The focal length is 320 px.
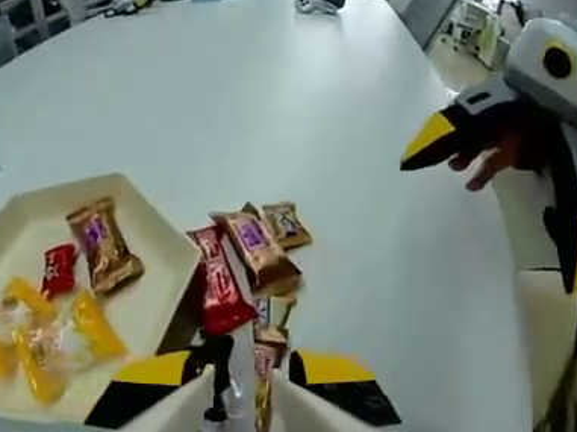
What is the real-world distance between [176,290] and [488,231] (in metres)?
0.281

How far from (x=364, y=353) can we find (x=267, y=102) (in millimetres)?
318

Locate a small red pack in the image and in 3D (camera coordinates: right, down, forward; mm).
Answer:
(59, 270), at (-159, 40, 181)

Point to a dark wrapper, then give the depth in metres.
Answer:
(227, 384), 0.154 metres

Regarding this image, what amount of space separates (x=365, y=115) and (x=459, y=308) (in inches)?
10.39

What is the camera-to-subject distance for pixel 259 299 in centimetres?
19.5

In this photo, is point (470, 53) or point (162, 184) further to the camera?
point (470, 53)

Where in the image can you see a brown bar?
(97,244)

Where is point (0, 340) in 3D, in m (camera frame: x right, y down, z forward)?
(-0.180, 0.083, 0.131)

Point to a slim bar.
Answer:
(262, 358)

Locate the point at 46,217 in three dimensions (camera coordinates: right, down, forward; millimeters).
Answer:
(-209, 2, 220)

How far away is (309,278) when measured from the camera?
222 millimetres

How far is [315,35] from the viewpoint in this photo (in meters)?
0.644

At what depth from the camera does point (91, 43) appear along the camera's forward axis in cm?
62.9

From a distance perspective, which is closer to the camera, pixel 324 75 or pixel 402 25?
pixel 324 75

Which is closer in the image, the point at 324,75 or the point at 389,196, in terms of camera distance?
the point at 389,196

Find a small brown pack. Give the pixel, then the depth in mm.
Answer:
(283, 223), 244 mm

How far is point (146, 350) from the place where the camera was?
167 millimetres

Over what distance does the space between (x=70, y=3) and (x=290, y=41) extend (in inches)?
67.48

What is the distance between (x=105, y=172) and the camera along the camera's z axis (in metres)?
0.281

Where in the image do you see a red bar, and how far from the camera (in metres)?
[218,279], 0.199 metres

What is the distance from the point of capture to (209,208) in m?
0.259

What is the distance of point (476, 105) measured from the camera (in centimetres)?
19.0
